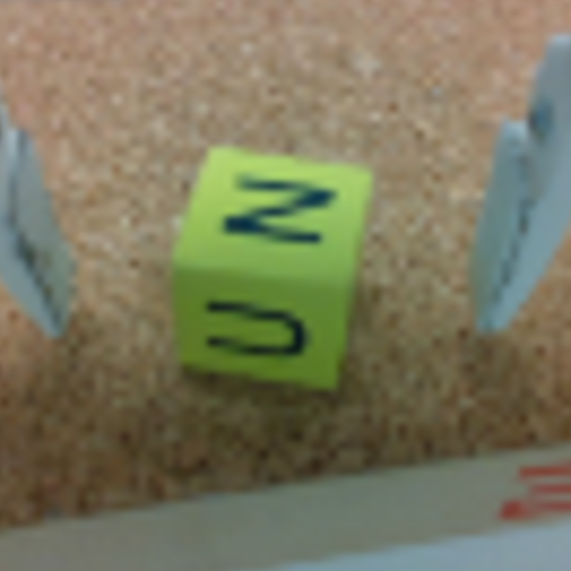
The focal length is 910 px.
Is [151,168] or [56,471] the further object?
[151,168]

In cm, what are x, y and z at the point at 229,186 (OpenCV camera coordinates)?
(-1.1, -2.0, 18.1)

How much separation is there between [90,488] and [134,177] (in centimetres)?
8.8

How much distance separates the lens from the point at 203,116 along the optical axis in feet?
0.82

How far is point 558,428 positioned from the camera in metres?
0.19

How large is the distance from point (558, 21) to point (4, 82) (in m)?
0.17

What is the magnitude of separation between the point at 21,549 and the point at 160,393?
0.133 feet

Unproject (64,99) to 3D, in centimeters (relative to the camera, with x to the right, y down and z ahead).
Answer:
(-6.1, -5.2, 25.4)

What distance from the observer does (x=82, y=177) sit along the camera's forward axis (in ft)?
0.77

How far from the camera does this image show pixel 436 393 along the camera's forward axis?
19.4 centimetres

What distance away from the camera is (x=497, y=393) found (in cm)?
19.4

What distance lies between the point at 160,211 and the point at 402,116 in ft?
0.24

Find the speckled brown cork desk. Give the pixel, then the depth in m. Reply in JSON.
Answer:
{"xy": [186, 90], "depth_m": 0.258}

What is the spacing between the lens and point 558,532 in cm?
23.7

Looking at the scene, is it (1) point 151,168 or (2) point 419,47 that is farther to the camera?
(2) point 419,47

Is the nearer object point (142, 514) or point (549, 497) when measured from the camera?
point (142, 514)

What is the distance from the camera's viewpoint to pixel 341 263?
16.8 centimetres

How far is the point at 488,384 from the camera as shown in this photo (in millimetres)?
195
